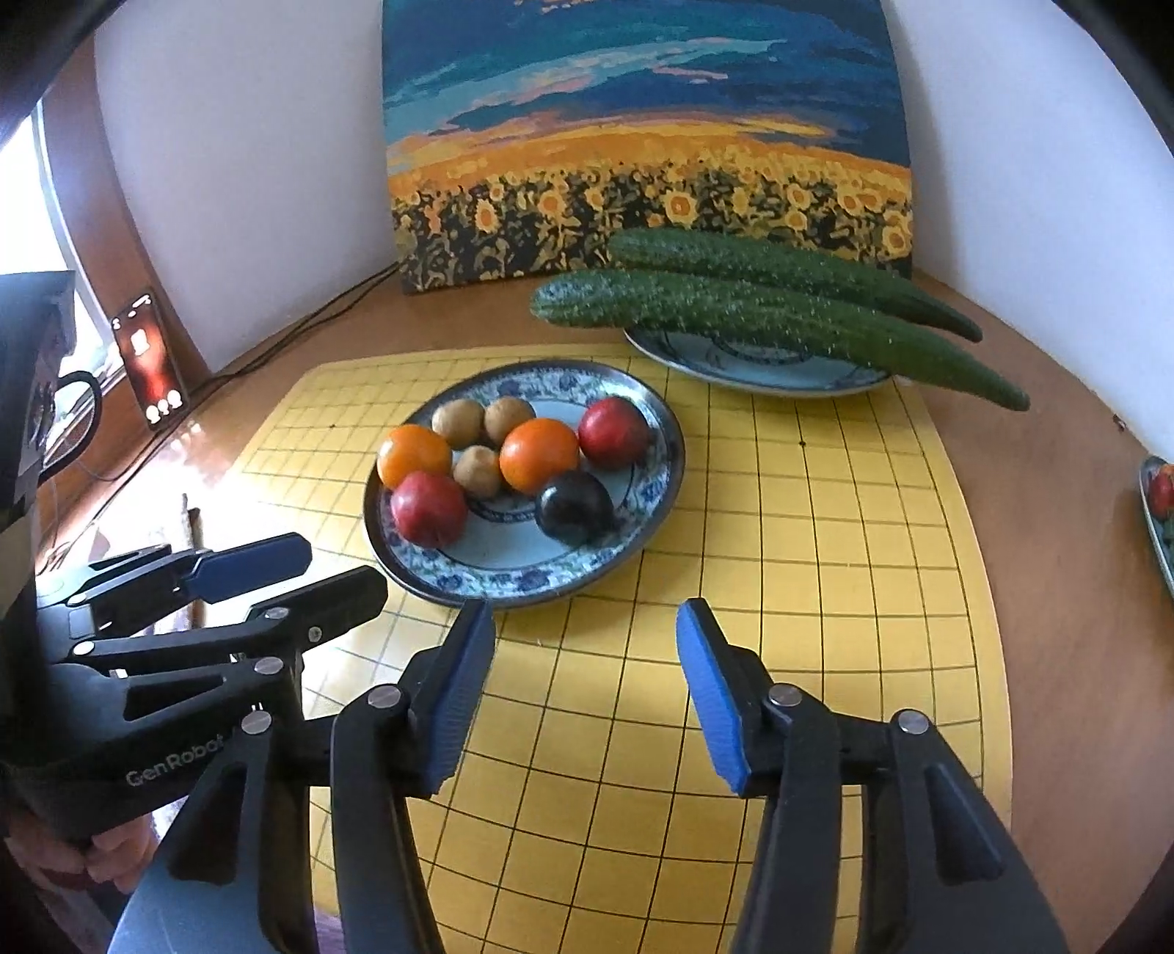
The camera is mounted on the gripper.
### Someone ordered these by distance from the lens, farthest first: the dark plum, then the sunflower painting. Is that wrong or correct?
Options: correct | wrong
wrong

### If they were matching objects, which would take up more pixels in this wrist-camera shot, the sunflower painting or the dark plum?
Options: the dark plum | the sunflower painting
the dark plum

